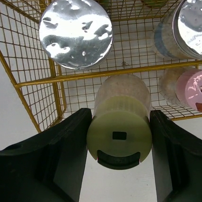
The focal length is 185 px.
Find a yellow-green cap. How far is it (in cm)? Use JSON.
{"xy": [119, 138], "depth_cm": 12.6}
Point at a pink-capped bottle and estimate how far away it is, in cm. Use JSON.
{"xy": [200, 89], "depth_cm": 19.9}
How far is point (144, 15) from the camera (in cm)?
31.5
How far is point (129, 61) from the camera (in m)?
0.329
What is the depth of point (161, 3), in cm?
26.7
